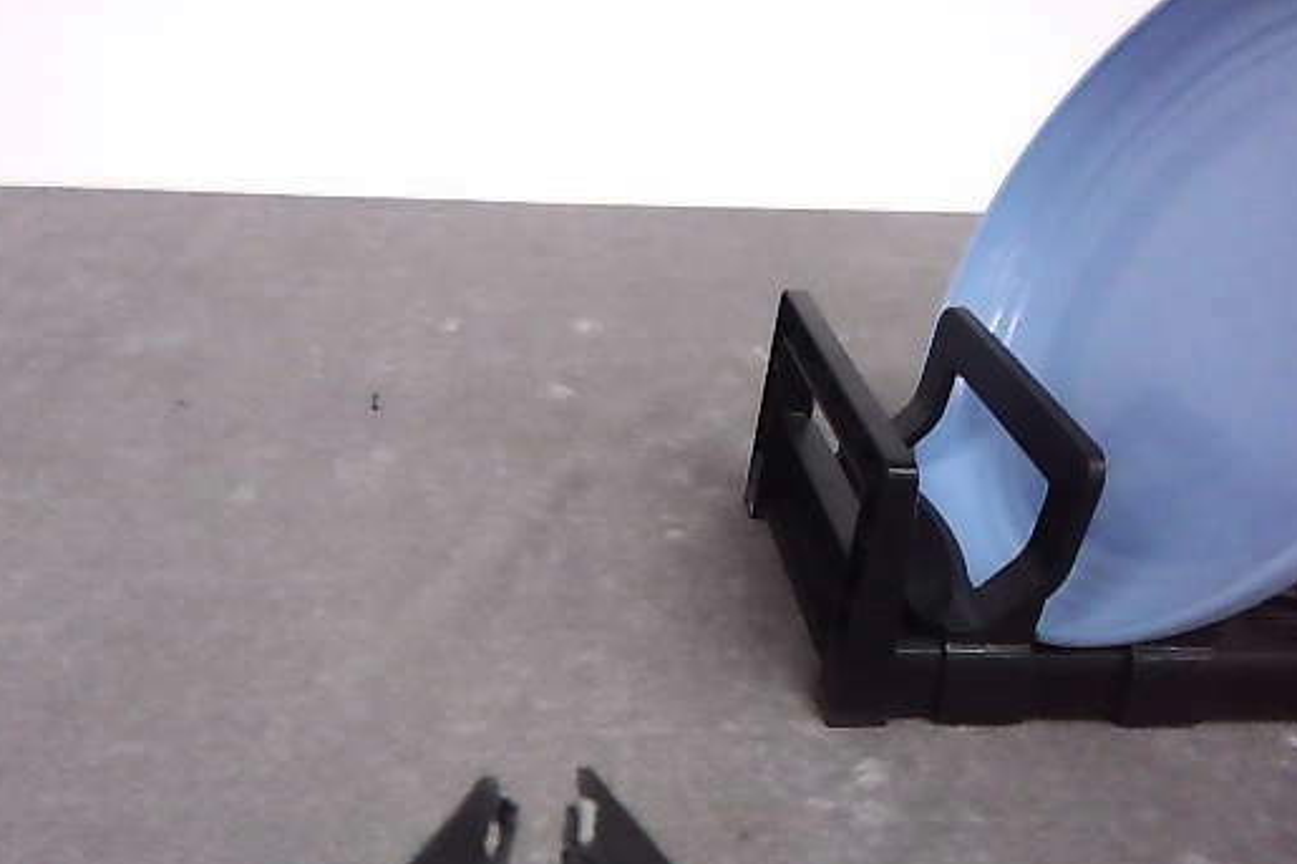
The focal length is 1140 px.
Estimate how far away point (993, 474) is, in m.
0.366
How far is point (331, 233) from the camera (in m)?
0.646
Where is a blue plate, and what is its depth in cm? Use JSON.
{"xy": [1142, 248], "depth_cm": 35.5}
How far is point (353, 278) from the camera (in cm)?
58.3
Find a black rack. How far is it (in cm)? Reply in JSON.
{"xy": [917, 641], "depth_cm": 30.9}
